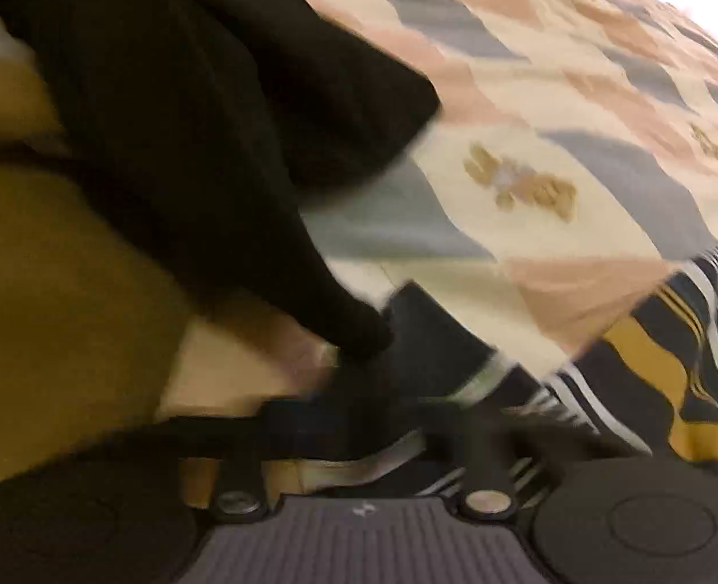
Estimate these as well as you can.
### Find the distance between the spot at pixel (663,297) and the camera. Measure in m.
0.227

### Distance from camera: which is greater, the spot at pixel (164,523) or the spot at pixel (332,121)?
spot at pixel (332,121)

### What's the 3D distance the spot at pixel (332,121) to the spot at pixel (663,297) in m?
0.232

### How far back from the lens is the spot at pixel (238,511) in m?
0.059

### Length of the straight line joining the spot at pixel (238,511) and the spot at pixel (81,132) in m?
0.126

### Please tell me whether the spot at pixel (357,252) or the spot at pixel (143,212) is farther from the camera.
spot at pixel (357,252)

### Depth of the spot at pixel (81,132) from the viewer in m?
0.113

